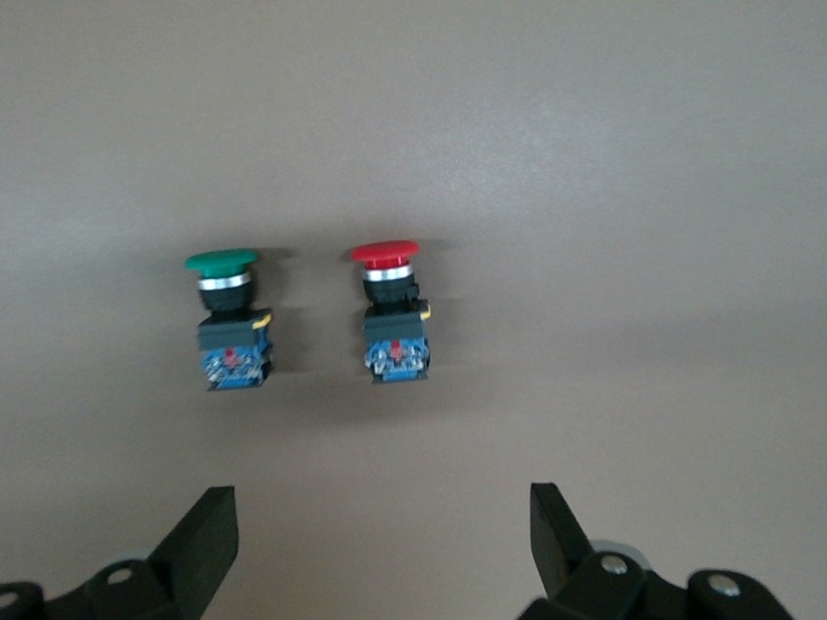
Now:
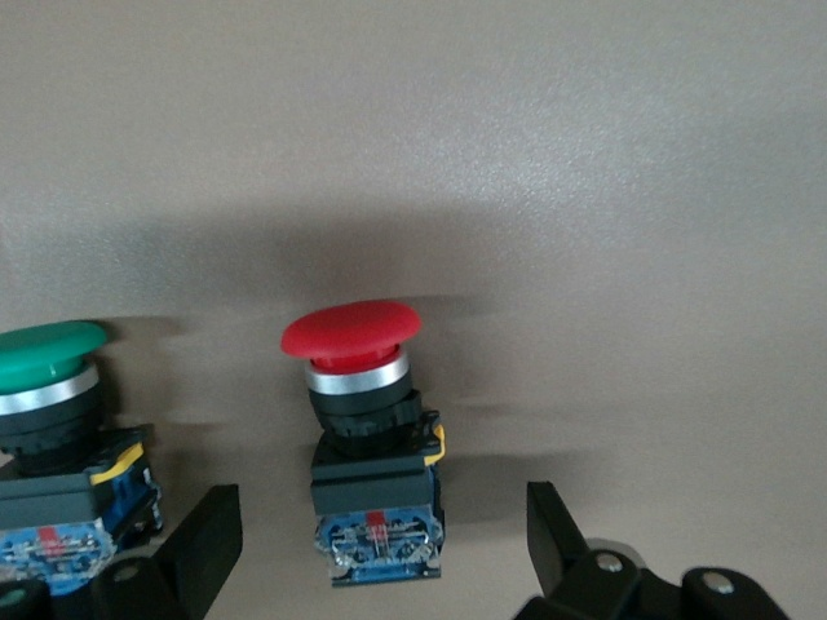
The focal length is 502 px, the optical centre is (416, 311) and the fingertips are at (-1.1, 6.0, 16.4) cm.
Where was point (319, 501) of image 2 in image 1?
[367, 336]
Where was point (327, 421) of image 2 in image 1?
[372, 295]
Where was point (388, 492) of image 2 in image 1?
[401, 331]
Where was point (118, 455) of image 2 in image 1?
[262, 316]
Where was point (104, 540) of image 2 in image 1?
[257, 357]
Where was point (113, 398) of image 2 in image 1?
[254, 291]
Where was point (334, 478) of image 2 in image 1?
[375, 324]
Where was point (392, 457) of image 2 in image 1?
[404, 313]
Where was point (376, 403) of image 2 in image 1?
[397, 286]
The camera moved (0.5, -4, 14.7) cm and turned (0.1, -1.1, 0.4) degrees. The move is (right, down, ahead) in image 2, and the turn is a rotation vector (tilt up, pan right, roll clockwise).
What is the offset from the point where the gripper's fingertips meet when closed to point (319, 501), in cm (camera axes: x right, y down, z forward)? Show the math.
Match in image 1: (367, 336)
Lens distortion: small
Without the rotation = (367, 336) rotated by (-0.1, 1.1, -0.4) degrees = (377, 337)
Parallax in y = 337 - 501 = -164 px
Pixels from centre = 337 - 311 = 26 px
Depth = (focal length * move down - pixels from centre * move ahead) / parallax = (502 * (-4) - 26 * 14.7) / (-164) = (-2008 - 382.2) / (-164) = -2390.2 / (-164) = 14.6 cm
Right of the camera = (x - centre x) * depth / focal length = (319 - 416) * 14.6 / 502 = -2.8 cm
Down from the camera = (y - centre y) * depth / focal length = (501 - 311) * 14.6 / 502 = 5.5 cm
From the fingertips = (right, down, depth) - fingertips = (-2.8, 5.5, 14.6) - (-1.1, 6.0, 16.4) = (-1.7, -0.5, -1.8) cm
Between the fingers? yes
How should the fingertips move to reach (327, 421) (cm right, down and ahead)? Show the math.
Match in image 1: (372, 295)
Lens distortion: small
Without the rotation = (372, 295) rotated by (-0.1, 1.1, -0.4) degrees = (382, 296)
Parallax in y = 296 - 421 = -125 px
Pixels from centre = 296 - 311 = -15 px
Depth = (focal length * move down - pixels from centre * move ahead) / parallax = (502 * (-4) - (-15) * 14.7) / (-125) = (-2008 - (-220.5)) / (-125) = -1787.5 / (-125) = 14.3 cm
Right of the camera = (x - centre x) * depth / focal length = (327 - 416) * 14.3 / 502 = -2.5 cm
Down from the camera = (y - centre y) * depth / focal length = (421 - 311) * 14.3 / 502 = 3.1 cm
From the fingertips = (right, down, depth) - fingertips = (-2.5, 3.1, 14.3) - (-1.1, 6.0, 16.4) = (-1.4, -2.9, -2.1) cm
Between the fingers? no
